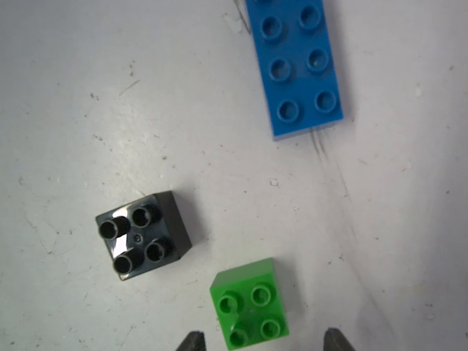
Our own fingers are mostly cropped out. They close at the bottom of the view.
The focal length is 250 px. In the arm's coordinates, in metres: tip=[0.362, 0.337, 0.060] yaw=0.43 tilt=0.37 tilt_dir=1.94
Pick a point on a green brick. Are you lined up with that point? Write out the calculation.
Green brick: pixel (245, 296)
Going straight down, the gripper lands at: (262, 315)
Gap right in the image ≈ -0.008 m
Gap up in the image ≈ 0.008 m
Image right, in the arm's axes = (cos(yaw), sin(yaw)) = (cos(0.43), sin(0.43)) = (0.909, 0.417)
Image up, in the arm's axes = (-sin(yaw), cos(yaw)) = (-0.417, 0.909)
Move = gap right * image right + gap up * image up = -0.008 * (0.909, 0.417) + 0.008 * (-0.417, 0.909) = (-0.011, 0.004) m
New position = tip + move = (0.362, 0.337) + (-0.011, 0.004) = (0.351, 0.341) m
Length of the move = sqrt((-0.011)^2 + 0.004^2) = 0.012 m
Lined up (within 0.02 m)? 0.012 < 0.02, so yes
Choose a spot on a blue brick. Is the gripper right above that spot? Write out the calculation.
Blue brick: pixel (286, 15)
Going straight down, the gripper lands at: (262, 315)
Gap right in the image ≈ 0.010 m
Gap up in the image ≈ 0.124 m
Image right, in the arm's axes = (cos(yaw), sin(yaw)) = (cos(0.43), sin(0.43)) = (0.909, 0.417)
Image up, in the arm's axes = (-sin(yaw), cos(yaw)) = (-0.417, 0.909)
Move = gap right * image right + gap up * image up = 0.010 * (0.909, 0.417) + 0.124 * (-0.417, 0.909) = (-0.043, 0.117) m
New position = tip + move = (0.362, 0.337) + (-0.043, 0.117) = (0.319, 0.454) m
Length of the move = sqrt((-0.043)^2 + 0.117^2) = 0.125 m
Lined up (within 0.02 m)? 0.125 >= 0.02, so no
